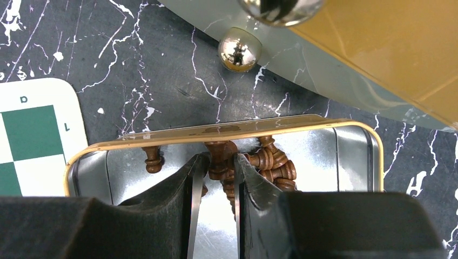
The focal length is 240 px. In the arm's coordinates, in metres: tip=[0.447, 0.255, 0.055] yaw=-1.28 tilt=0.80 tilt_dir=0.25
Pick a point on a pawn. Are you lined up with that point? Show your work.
Pawn: pixel (153, 161)
Where the gripper would land if it went straight down: (216, 157)
Offset right in the image ≈ -0.045 m
Offset up in the image ≈ -0.005 m
Image right, in the arm's axes = (cos(yaw), sin(yaw)) = (cos(-1.28), sin(-1.28)) = (0.287, -0.958)
Image up, in the arm's axes = (-sin(yaw), cos(yaw)) = (0.958, 0.287)
Move = offset right * image right + offset up * image up = -0.045 * (0.287, -0.958) + (-0.005) * (0.958, 0.287) = (-0.018, 0.042) m
Target = tip + move = (0.447, 0.255) + (-0.018, 0.042) = (0.429, 0.297) m
Distance to move = sqrt((-0.018)^2 + 0.042^2) = 0.046 m
Lined up (within 0.02 m)? 0.046 >= 0.02, so no
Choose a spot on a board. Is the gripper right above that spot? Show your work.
Board: pixel (42, 126)
Where the gripper would land if it went straight down: (216, 157)
Offset right in the image ≈ -0.130 m
Offset up in the image ≈ 0.020 m
Image right, in the arm's axes = (cos(yaw), sin(yaw)) = (cos(-1.28), sin(-1.28)) = (0.287, -0.958)
Image up, in the arm's axes = (-sin(yaw), cos(yaw)) = (0.958, 0.287)
Move = offset right * image right + offset up * image up = -0.130 * (0.287, -0.958) + 0.020 * (0.958, 0.287) = (-0.018, 0.130) m
Target = tip + move = (0.447, 0.255) + (-0.018, 0.130) = (0.429, 0.385) m
Distance to move = sqrt((-0.018)^2 + 0.130^2) = 0.131 m
Lined up (within 0.02 m)? 0.131 >= 0.02, so no
